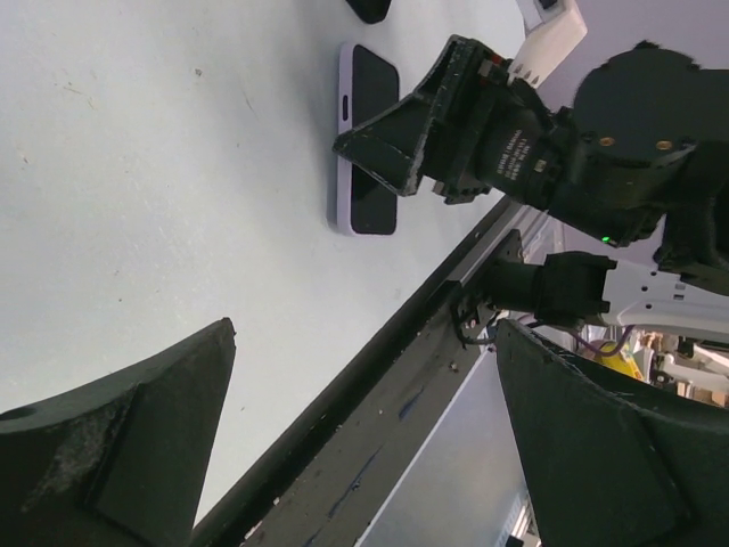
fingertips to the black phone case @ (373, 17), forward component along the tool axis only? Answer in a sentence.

Only counting the approach direction, the black phone case @ (373, 17) is forward of the fingertip plane by 12.2 in.

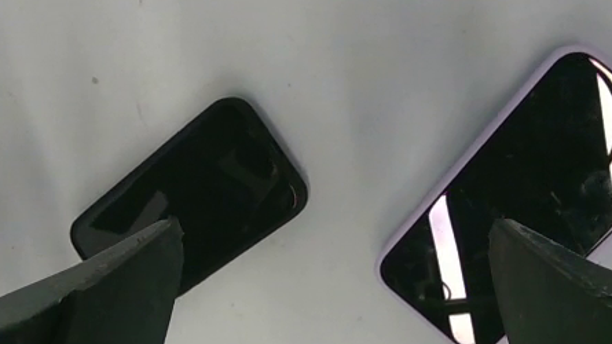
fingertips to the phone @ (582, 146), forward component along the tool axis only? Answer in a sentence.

Only counting the approach direction, the phone @ (582, 146) is forward of the fingertip plane by 3.2 in.

